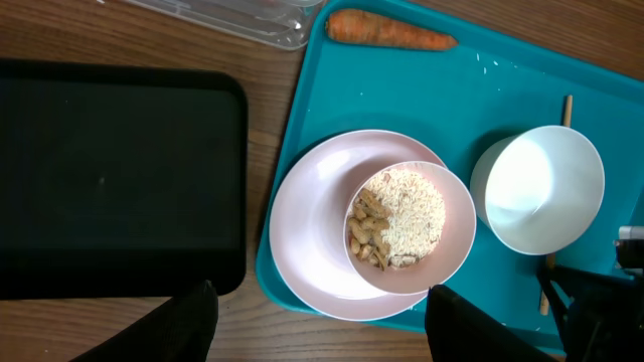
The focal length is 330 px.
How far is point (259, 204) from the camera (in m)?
0.314
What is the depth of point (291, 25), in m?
0.284
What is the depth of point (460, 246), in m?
0.297
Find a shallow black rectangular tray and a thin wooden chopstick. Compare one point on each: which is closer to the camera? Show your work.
Shallow black rectangular tray: pixel (111, 181), depth: about 29.1 cm
Thin wooden chopstick: pixel (569, 109), depth: about 33.3 cm
Comparison: 29.1 < 33.3
Closer: shallow black rectangular tray
